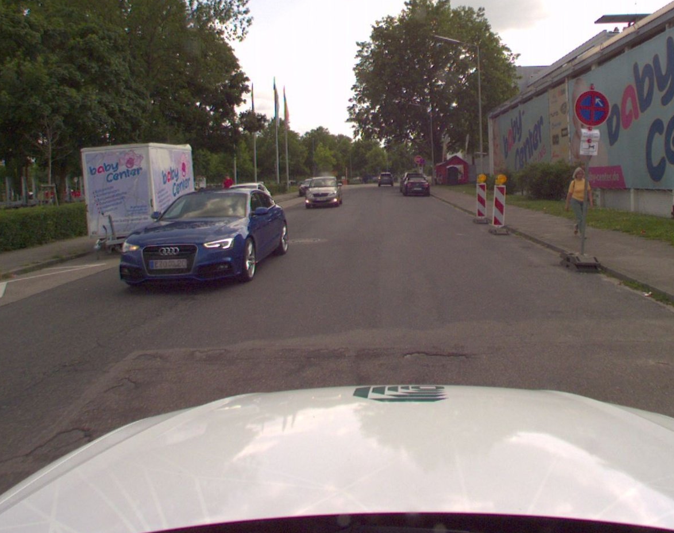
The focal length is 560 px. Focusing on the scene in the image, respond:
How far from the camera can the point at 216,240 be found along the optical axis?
8462mm

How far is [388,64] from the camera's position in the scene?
183ft

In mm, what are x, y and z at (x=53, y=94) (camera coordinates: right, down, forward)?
(-13438, -8169, 27079)

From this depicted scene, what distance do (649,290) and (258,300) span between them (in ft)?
16.4

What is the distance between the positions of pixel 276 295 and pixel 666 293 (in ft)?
16.2

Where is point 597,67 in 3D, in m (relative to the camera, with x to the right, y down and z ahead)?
(12.97, -9.61, 25.37)

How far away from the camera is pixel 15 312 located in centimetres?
765

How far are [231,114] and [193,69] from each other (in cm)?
1666

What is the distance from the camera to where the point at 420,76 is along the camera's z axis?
5540 centimetres

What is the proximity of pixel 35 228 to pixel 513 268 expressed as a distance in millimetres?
12790

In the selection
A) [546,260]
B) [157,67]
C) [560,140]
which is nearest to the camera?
[546,260]

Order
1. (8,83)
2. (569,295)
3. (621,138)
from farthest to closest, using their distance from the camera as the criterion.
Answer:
(8,83), (621,138), (569,295)

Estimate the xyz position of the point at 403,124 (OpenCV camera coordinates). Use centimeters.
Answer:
(762, -1574, 6076)

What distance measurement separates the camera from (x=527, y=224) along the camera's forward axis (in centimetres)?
1490

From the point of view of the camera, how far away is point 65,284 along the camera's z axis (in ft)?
30.9

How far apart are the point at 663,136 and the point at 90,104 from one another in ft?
84.8

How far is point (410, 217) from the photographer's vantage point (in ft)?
63.2

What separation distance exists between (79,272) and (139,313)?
4.48 m

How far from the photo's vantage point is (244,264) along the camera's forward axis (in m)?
8.63

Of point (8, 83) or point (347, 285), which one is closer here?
point (347, 285)

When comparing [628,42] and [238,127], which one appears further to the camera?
[238,127]

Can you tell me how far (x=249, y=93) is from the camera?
54.4 metres

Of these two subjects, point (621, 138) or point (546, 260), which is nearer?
point (546, 260)
